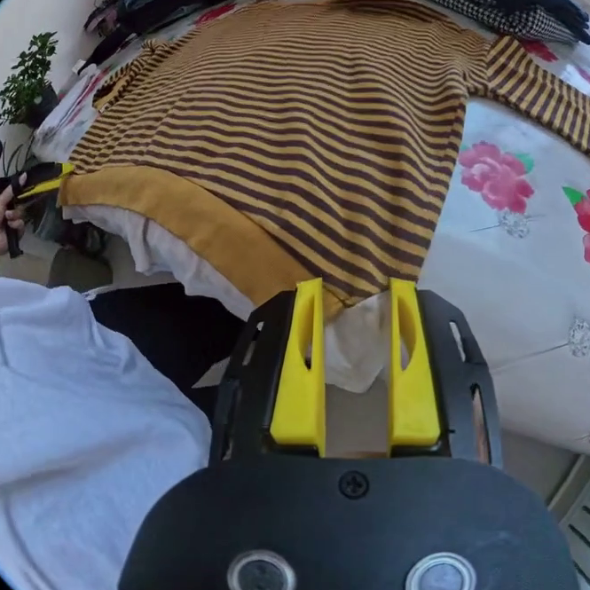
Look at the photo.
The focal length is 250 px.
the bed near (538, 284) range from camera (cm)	14.7
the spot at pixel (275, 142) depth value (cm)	22.8
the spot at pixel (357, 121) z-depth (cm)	21.4
